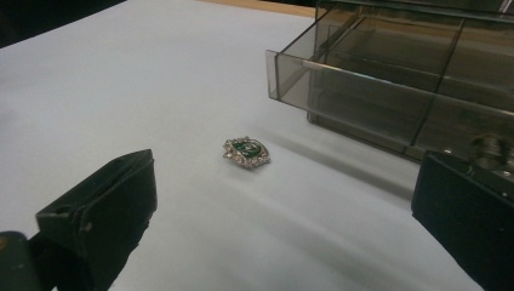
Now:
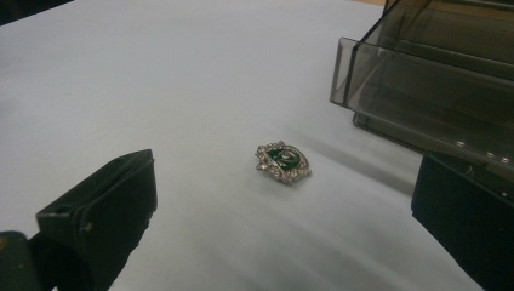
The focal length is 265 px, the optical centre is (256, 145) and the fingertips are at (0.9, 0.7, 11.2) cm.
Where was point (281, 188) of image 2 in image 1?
[245, 173]
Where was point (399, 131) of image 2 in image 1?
[342, 125]
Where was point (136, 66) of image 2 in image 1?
[126, 79]
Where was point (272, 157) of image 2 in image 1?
[236, 147]
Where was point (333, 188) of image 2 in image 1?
[288, 171]
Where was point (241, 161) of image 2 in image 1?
[212, 153]
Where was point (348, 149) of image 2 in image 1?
[302, 141]
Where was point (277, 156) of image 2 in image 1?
[241, 147]
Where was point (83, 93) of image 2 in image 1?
[79, 104]
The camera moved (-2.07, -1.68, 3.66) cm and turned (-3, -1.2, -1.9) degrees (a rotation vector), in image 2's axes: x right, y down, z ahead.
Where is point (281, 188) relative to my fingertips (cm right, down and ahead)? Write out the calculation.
Match in image 1: (245, 173)
Lens distortion: small
With the camera's turn undone = (245, 173) rotated by (3, 1.2, 1.9) degrees = (250, 159)
Parallax in x = 250 - 281 = -31 px
Pixels from centre = 250 - 256 = -6 px
Depth = (focal length · move right - pixels from centre · move ahead) / parallax = (265 · (-2.07) - (-6) · 3.66) / (-31) = (-548.55 - (-21.96)) / (-31) = -526.59 / (-31) = 17.0 cm
Right of the camera = (x - centre x) · depth / focal length = (281 - 256) · 17.0 / 265 = 1.6 cm
Down from the camera = (y - centre y) · depth / focal length = (188 - 145) · 17.0 / 265 = 2.8 cm
Offset = (right, down, depth) - fingertips = (1.6, 2.8, 17.0) - (0.9, 0.7, 11.2) = (0.7, 2.1, 5.8) cm
Would closing now pinch that exact spot? no
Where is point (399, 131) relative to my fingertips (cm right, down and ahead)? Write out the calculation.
Match in image 1: (342, 125)
Lens distortion: small
With the camera's turn undone = (342, 125) rotated by (3, 1.2, 1.9) degrees = (349, 114)
Parallax in x = 349 - 399 = -50 px
Pixels from centre = 349 - 256 = 93 px
Depth = (focal length · move right - pixels from centre · move ahead) / parallax = (265 · (-2.07) - 93 · 3.66) / (-50) = (-548.55 - 340.38) / (-50) = -888.93 / (-50) = 17.8 cm
Right of the camera = (x - centre x) · depth / focal length = (399 - 256) · 17.8 / 265 = 9.6 cm
Down from the camera = (y - centre y) · depth / focal length = (131 - 145) · 17.8 / 265 = -0.9 cm
Offset = (right, down, depth) - fingertips = (9.6, -0.9, 17.8) - (0.9, 0.7, 11.2) = (8.7, -1.6, 6.6) cm
Would closing now pinch that exact spot? no
